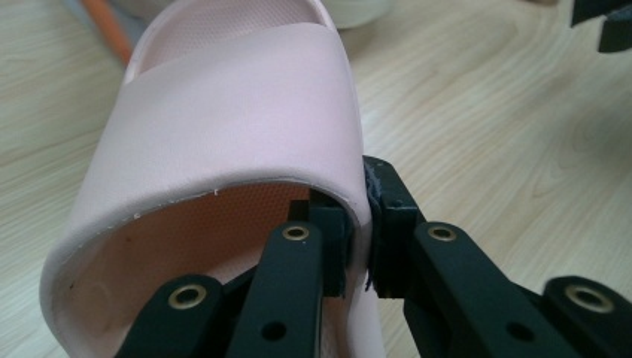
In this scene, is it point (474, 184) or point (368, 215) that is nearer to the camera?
point (368, 215)

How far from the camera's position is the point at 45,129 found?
0.623 ft

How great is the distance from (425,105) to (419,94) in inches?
0.41

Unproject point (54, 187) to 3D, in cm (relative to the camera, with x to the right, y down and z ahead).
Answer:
(-14.6, 0.4, 17.9)

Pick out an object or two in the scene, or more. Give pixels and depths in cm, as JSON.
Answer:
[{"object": "pink slipper", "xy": [224, 112], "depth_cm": 8.3}]

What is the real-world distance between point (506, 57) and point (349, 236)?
0.316 meters

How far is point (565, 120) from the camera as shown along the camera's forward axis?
0.295 meters

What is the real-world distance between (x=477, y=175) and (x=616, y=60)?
10.23 inches

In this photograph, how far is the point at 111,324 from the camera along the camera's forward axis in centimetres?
10.0

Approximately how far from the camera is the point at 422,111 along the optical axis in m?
0.261

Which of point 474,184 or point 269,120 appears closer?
point 269,120

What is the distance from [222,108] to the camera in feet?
0.277

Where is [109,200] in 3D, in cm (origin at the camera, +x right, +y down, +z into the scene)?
(-5.0, 0.5, 7.8)

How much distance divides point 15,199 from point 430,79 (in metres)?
0.294

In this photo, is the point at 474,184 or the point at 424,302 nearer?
the point at 424,302

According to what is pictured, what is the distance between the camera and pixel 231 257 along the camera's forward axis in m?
0.141

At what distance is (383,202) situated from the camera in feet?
0.262

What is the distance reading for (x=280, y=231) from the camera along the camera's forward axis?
0.243ft
